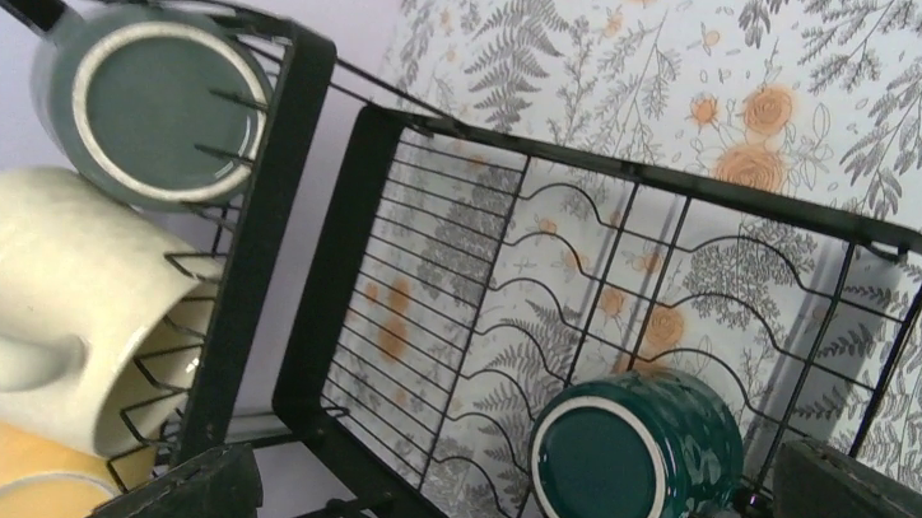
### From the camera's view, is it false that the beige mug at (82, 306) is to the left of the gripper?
no

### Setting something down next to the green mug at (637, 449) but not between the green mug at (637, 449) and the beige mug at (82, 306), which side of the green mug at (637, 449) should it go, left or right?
right

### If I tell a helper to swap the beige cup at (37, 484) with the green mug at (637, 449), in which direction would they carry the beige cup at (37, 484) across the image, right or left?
right

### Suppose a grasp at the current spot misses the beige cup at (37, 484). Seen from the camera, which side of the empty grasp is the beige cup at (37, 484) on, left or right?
left

